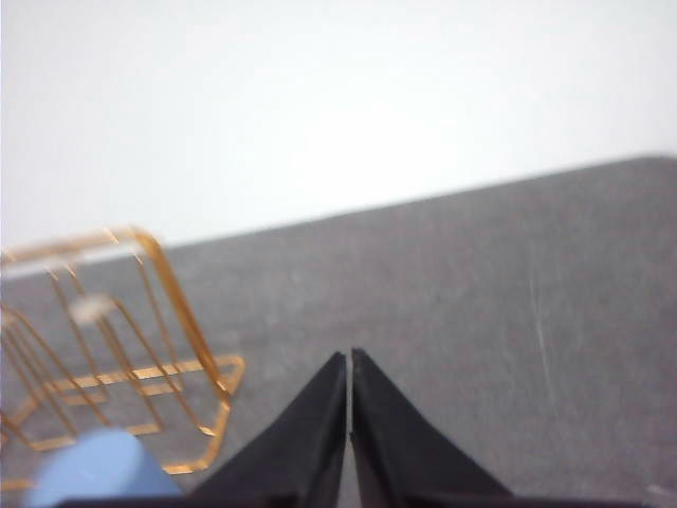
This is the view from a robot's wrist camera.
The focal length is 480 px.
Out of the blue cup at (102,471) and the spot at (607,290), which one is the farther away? the spot at (607,290)
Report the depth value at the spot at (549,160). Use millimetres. roughly 719 mm
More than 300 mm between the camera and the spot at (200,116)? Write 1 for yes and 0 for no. 1
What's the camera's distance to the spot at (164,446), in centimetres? roughly 39.8 cm
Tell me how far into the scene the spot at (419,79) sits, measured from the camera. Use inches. roughly 26.6 in
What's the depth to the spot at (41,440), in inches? roughly 17.4 in
